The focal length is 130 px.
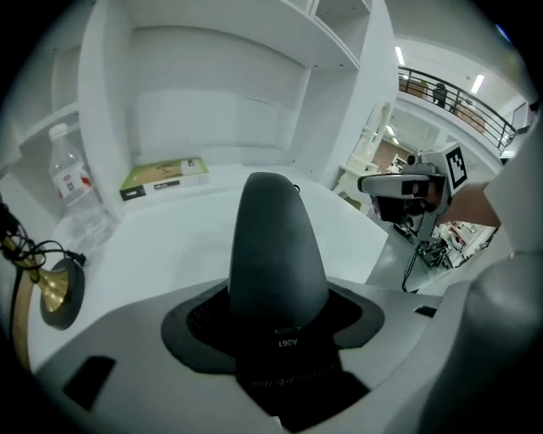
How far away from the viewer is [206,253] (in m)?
0.20

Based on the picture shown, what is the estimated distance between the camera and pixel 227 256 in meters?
0.20

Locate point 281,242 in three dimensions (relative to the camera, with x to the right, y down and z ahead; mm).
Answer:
(6, 16, 81)

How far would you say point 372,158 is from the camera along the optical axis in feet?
4.18

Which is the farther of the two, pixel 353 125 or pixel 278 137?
pixel 353 125

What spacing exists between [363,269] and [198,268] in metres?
0.32

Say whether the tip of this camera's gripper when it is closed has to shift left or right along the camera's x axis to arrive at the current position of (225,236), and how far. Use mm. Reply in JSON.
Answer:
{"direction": "left", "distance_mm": 97}

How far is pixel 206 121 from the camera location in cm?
35.3

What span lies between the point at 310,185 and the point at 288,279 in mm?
496

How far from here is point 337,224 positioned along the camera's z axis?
34.1cm

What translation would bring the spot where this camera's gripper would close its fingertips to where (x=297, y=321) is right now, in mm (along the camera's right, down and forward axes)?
(6, 6, -51)

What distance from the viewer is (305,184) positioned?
508 mm

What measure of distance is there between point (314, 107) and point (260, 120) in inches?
9.98

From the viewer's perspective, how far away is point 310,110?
1.538 ft

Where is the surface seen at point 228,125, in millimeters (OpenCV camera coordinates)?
(-162, -339, 406)

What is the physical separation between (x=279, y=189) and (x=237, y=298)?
3.40 inches

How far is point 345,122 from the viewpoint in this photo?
0.40 metres

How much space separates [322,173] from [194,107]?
1.828ft

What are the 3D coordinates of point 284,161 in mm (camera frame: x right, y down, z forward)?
(67, -293, 646)

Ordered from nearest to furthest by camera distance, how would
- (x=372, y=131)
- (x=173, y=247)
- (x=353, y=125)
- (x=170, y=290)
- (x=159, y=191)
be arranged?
1. (x=170, y=290)
2. (x=173, y=247)
3. (x=159, y=191)
4. (x=353, y=125)
5. (x=372, y=131)

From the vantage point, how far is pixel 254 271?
70 millimetres

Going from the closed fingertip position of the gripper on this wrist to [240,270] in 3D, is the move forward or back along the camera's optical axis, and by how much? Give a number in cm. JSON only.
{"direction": "back", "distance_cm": 3.9}

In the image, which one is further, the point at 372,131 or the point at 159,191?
the point at 372,131

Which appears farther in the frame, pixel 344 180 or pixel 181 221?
pixel 344 180

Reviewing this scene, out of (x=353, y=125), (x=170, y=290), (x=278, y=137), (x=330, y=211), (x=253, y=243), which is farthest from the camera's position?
(x=353, y=125)

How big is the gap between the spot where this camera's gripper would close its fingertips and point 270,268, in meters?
0.05

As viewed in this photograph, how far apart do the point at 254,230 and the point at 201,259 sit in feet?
0.51
